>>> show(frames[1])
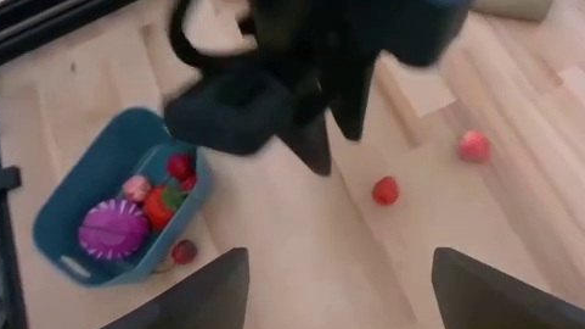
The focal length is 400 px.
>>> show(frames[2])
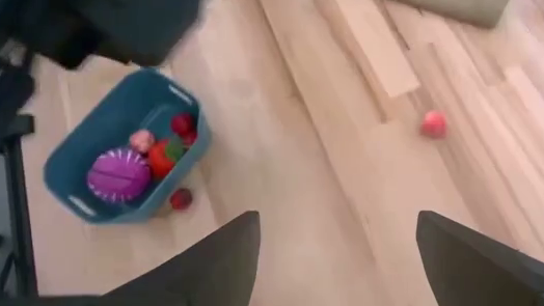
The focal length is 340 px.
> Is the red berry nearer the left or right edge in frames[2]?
Left.
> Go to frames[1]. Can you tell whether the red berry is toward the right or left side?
Right.
